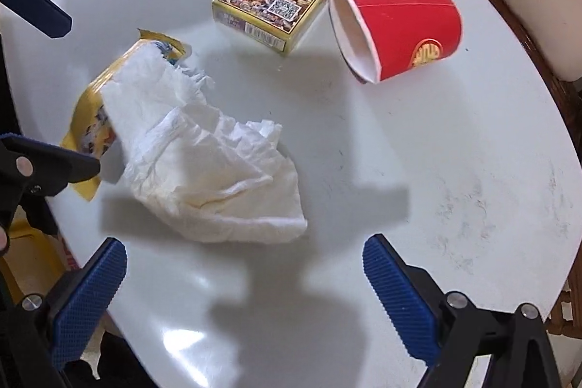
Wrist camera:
(1) Compared with the red paper cup, which side is the white tissue wad on in the image, left or right?
Solution: left
(2) In this photo, which way must the red paper cup travel vertically to reach the white tissue wad: up or down?
Solution: down
(3) Given a 0.03 m finger opening, is the white tissue wad too wide? (Y/N)
Solution: Y
